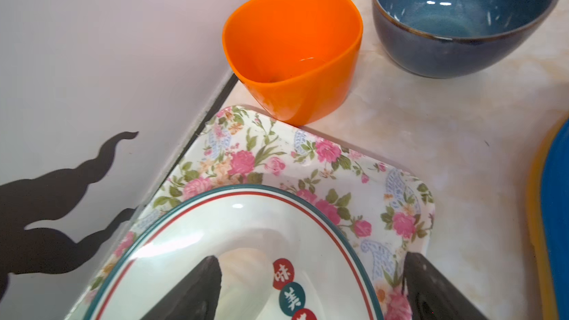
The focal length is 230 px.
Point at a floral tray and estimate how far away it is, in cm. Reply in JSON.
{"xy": [375, 201], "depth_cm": 18.5}
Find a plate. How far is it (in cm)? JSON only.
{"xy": [320, 313], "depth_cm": 14.8}
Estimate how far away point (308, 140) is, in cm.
20.9
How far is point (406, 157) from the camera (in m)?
0.20
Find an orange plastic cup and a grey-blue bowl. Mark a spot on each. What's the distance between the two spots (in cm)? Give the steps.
Orange plastic cup: at (291, 35), depth: about 24.4 cm
Grey-blue bowl: at (461, 1), depth: about 23.9 cm
Gap in the image plane: about 18.1 cm
Depth gap = 24.4 - 23.9 = 0.5 cm
Total distance = sqrt(gap in the image plane^2 + depth gap^2) = sqrt(18.1^2 + 0.5^2) = 18.1 cm
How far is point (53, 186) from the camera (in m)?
0.20
